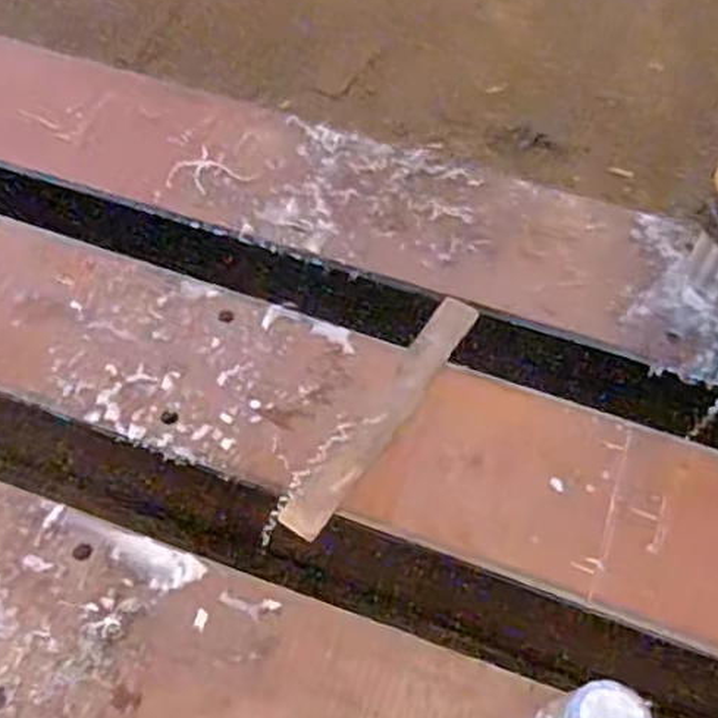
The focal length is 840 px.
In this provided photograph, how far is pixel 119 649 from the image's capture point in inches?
21.19

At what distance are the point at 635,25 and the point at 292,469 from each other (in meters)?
0.493

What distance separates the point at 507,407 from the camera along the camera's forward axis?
0.653 m

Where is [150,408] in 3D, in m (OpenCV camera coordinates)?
(-0.156, 0.037, 0.628)

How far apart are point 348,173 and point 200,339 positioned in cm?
20.9

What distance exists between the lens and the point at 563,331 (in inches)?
26.85

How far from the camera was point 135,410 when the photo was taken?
0.628 meters

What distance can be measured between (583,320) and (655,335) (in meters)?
0.058

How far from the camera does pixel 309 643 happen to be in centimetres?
54.8

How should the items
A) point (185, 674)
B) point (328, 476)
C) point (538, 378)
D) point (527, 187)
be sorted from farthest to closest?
point (527, 187), point (538, 378), point (328, 476), point (185, 674)

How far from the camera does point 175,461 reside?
605mm

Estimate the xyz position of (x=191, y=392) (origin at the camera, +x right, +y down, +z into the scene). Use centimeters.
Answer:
(-12.7, 2.5, 63.6)

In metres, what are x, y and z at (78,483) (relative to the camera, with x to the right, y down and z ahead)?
(-0.201, 0.089, 0.605)

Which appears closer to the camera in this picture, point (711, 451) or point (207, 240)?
point (711, 451)

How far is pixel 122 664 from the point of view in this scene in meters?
0.535

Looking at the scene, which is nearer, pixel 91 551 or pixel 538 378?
pixel 91 551

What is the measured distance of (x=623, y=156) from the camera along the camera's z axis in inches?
29.23

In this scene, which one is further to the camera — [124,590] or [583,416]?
[583,416]

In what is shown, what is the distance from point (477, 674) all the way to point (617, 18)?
0.570 m

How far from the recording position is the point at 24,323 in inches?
26.42

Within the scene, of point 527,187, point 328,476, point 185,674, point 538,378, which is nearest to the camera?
point 185,674

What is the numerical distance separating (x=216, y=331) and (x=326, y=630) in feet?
0.819

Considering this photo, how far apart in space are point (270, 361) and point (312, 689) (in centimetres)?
24.2
